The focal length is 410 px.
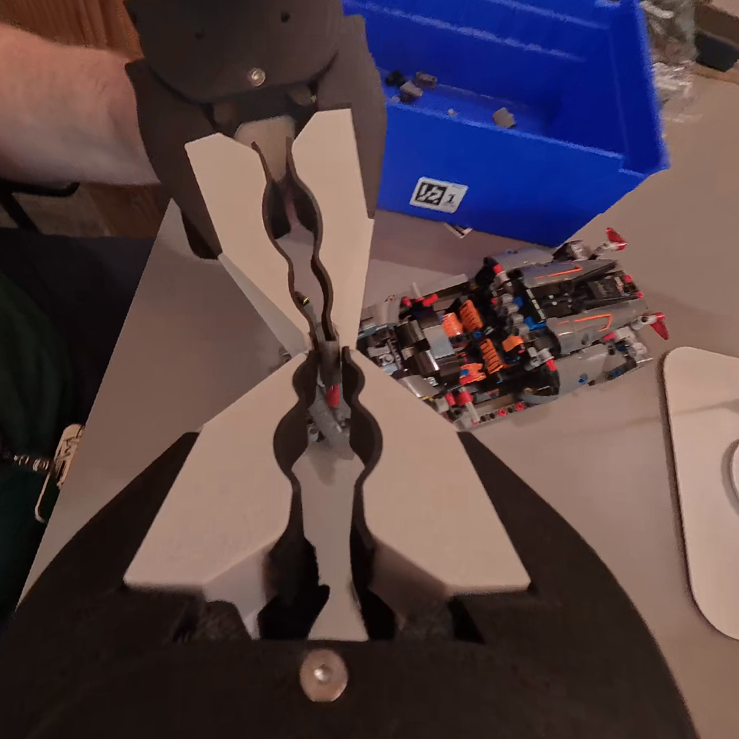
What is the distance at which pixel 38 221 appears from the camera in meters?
1.024

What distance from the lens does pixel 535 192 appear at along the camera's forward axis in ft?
1.147

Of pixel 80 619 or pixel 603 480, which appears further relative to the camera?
pixel 603 480

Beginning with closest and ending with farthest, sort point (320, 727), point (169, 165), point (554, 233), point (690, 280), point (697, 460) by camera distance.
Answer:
point (320, 727) → point (169, 165) → point (697, 460) → point (554, 233) → point (690, 280)

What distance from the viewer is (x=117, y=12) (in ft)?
1.505

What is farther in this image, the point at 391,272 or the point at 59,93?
the point at 391,272

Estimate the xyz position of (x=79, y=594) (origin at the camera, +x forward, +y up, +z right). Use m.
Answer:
(0.055, -0.034, -0.044)

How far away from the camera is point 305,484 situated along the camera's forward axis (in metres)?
0.274

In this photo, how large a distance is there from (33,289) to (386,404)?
395mm

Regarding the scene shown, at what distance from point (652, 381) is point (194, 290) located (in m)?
0.389

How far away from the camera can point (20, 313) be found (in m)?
0.254

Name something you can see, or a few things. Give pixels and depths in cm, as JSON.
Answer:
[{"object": "half-built model", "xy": [521, 333], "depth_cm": 29.3}]

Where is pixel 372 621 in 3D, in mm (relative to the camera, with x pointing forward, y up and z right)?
(245, -158, -1)

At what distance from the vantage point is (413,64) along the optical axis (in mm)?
451

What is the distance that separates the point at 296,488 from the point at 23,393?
18.8 centimetres

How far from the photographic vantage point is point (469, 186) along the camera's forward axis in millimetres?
349

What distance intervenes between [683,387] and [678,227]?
7.37 inches

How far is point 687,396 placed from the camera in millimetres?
372
